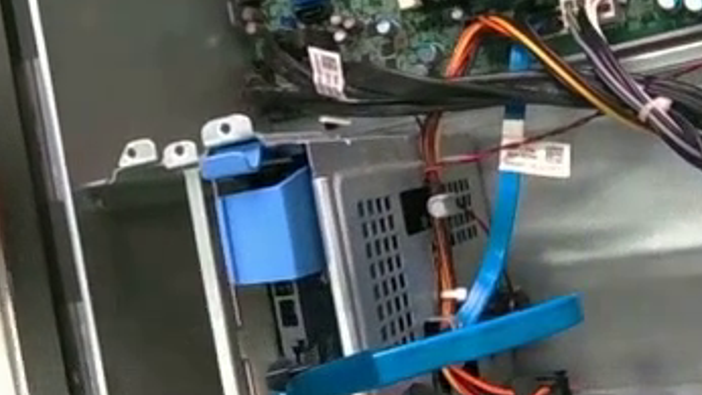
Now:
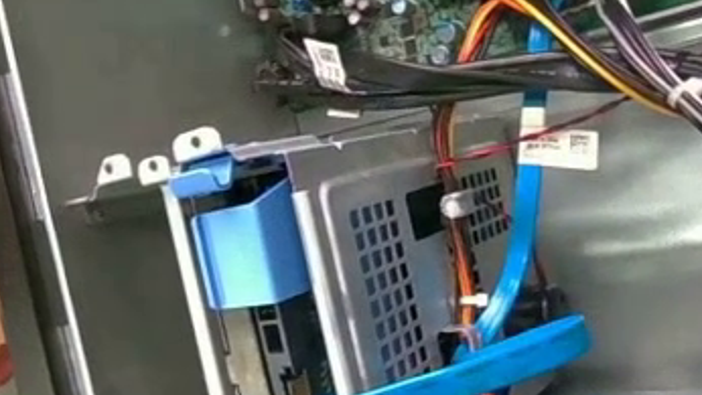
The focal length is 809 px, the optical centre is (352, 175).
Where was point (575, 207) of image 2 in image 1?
[536, 219]
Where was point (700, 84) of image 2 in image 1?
[666, 102]
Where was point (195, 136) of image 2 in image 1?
[225, 123]
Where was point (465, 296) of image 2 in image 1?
[446, 290]
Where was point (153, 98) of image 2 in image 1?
[154, 96]
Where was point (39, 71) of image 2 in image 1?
[62, 60]
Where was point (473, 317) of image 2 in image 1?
[453, 308]
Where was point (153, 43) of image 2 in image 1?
[155, 45]
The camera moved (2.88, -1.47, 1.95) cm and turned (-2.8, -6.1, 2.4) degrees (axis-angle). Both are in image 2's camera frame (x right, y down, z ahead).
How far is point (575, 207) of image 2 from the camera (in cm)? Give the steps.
In image 1: (536, 219)
Lens distortion: small
Corrected for the turn = (536, 219) rotated by (2.8, 6.1, -2.4) degrees = (630, 170)
Disparity in x = 630 − 575 = 55 px
Pixels from centre = 630 − 352 = 278 px
Depth = (focal length × move right − pixels from centre × move ahead) ÷ disparity = (809 × 2.88 − 278 × 1.95) ÷ 55 = (2329.92 − 542.1) ÷ 55 = 1787.82 ÷ 55 = 32.5 cm
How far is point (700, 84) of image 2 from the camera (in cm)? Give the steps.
In image 1: (666, 102)
Lens distortion: small
Corrected for the turn = (666, 102) rotated by (2.8, 6.1, -2.4) degrees = (768, 42)
Disparity in x = 768 − 700 = 68 px
Pixels from centre = 768 − 352 = 416 px
Depth = (focal length × move right − pixels from centre × move ahead) ÷ disparity = (809 × 2.88 − 416 × 1.95) ÷ 68 = (2329.92 − 811.2) ÷ 68 = 1518.72 ÷ 68 = 22.3 cm
